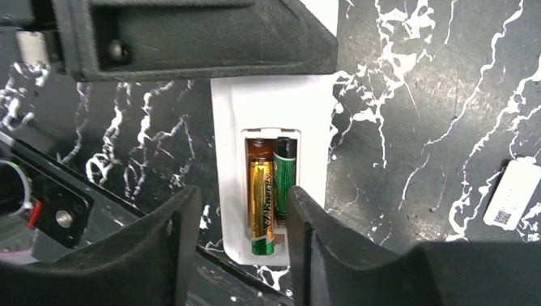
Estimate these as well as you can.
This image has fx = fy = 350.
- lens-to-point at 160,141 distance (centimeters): 35.3
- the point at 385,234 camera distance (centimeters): 31.5
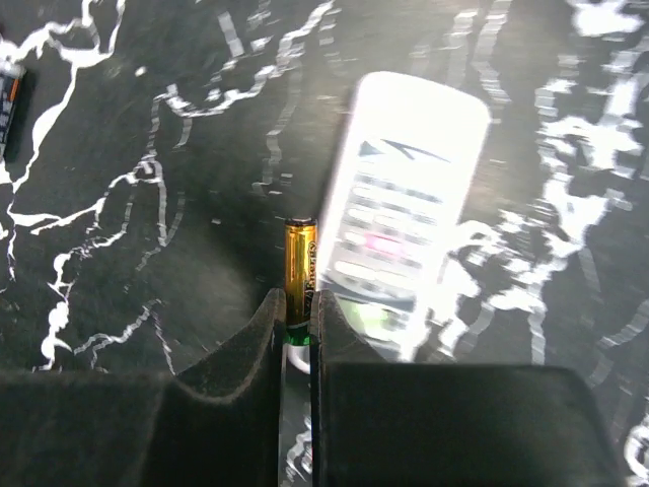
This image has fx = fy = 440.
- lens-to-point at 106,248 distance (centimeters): 19.7
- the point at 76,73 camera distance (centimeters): 18.3
